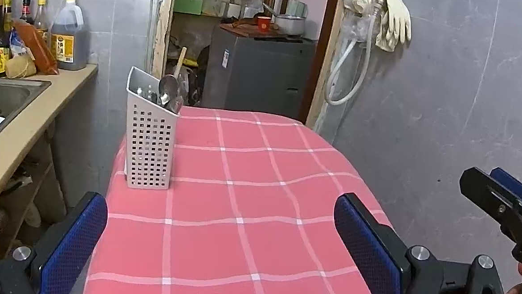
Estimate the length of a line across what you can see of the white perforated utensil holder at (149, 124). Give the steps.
Real span ≈ 18.6 cm
Edges: (150, 188), (152, 76)
Span in the image = √((152 - 150)² + (188 - 76)²) = 112 px
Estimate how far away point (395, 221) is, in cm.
77.9
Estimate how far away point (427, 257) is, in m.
0.060
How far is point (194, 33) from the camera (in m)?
2.198
